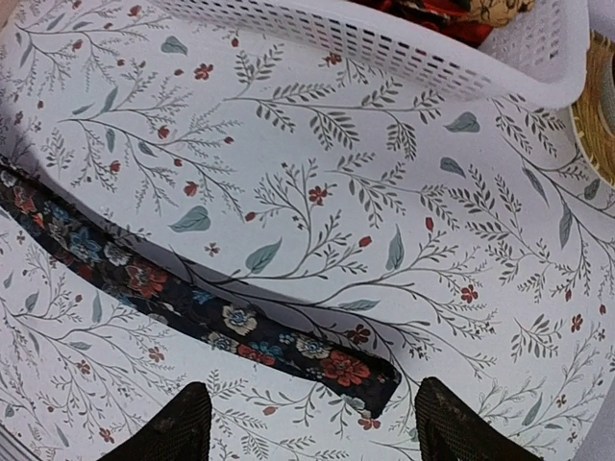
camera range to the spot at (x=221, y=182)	23.8 cm
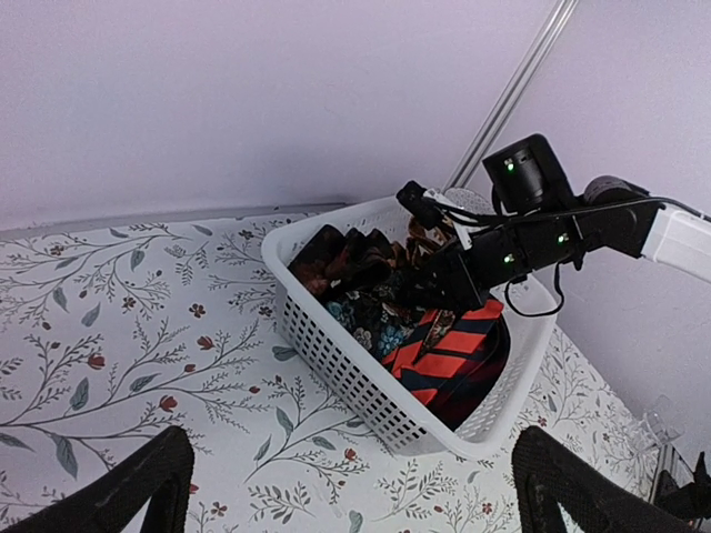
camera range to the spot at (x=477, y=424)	29.7 cm
